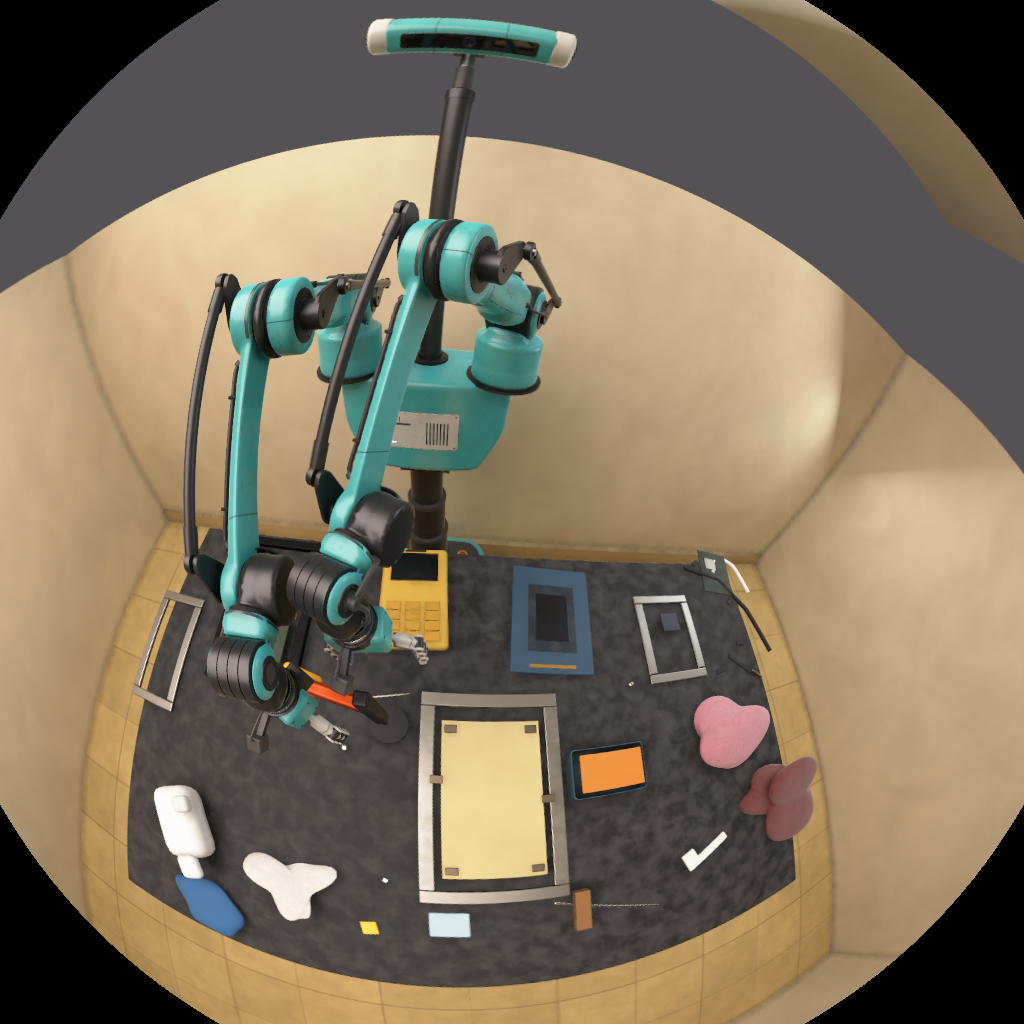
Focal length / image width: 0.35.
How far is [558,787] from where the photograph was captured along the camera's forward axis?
2.037 ft

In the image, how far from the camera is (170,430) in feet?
3.86

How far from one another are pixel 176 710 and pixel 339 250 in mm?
1395

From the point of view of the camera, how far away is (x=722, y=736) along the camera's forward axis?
681 millimetres

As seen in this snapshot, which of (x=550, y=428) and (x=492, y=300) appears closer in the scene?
(x=492, y=300)

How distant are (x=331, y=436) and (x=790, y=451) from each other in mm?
2245

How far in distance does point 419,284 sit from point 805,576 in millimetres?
2539

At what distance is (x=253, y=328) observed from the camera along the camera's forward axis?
0.29m

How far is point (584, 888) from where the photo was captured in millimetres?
452

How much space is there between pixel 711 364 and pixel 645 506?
814 millimetres

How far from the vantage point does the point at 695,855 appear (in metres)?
0.49

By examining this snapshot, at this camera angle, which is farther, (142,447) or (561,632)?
(142,447)

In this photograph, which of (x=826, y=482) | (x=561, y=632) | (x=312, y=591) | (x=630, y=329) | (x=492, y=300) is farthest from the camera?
(x=826, y=482)

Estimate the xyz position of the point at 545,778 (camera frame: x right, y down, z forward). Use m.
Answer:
(0.075, 0.599, 0.641)

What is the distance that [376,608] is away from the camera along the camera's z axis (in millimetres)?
424

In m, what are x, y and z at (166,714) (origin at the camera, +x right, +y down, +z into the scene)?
(-0.898, 0.526, 0.496)

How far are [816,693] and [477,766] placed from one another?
7.220 ft

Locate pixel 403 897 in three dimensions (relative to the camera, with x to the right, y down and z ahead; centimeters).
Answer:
(-22.5, 79.8, 39.5)

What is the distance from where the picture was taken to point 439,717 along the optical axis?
0.71 metres

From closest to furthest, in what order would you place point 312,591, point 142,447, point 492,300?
1. point 312,591
2. point 492,300
3. point 142,447

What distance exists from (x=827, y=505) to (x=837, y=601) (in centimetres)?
59.5

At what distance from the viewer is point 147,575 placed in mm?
1347

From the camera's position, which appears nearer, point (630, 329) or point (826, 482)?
point (630, 329)
